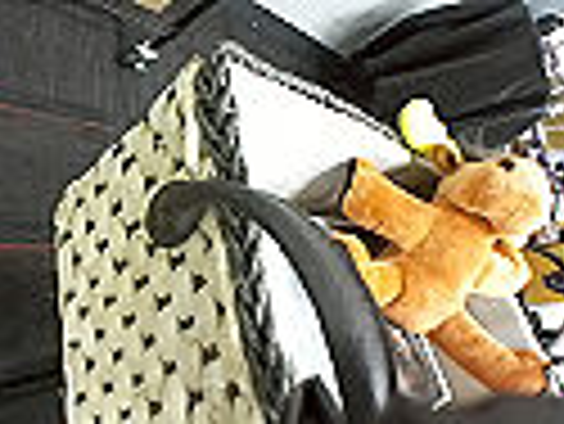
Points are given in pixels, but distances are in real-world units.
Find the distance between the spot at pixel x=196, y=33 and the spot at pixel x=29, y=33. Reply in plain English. Looks like 62.3 cm.
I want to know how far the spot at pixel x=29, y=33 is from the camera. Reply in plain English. I'd say 100.3 cm.
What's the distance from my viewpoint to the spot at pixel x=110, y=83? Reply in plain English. 116.3 cm from the camera.
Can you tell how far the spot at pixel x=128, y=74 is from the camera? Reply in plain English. The camera is 122.0 cm from the spot at pixel x=128, y=74.
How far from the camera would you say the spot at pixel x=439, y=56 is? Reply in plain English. 154.5 cm or so.
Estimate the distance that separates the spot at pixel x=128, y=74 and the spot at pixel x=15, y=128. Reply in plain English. ~40.4 cm
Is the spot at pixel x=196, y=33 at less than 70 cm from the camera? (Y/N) N
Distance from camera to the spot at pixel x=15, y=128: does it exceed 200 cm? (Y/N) N
